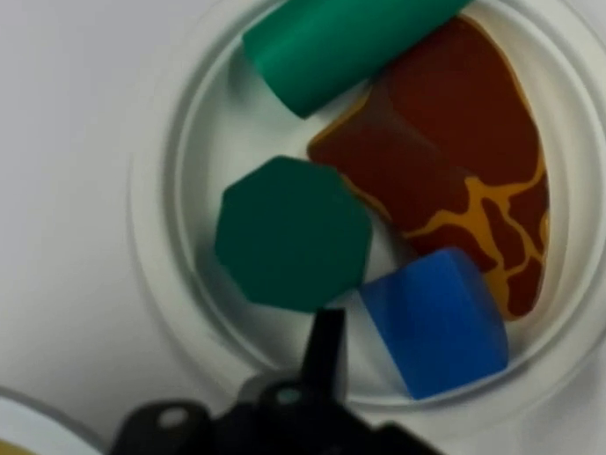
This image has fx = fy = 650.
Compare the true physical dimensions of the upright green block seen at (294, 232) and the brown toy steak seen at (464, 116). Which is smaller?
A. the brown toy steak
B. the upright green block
B

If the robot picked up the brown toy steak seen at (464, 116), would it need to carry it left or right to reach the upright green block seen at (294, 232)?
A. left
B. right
A

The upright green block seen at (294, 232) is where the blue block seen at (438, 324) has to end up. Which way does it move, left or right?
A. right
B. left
B

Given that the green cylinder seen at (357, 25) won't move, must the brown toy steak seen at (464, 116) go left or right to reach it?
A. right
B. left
B

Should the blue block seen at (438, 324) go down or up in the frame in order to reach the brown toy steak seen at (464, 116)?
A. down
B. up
B

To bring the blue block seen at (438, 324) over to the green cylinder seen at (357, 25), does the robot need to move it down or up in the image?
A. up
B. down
A

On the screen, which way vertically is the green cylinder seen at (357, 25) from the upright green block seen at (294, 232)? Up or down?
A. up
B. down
A

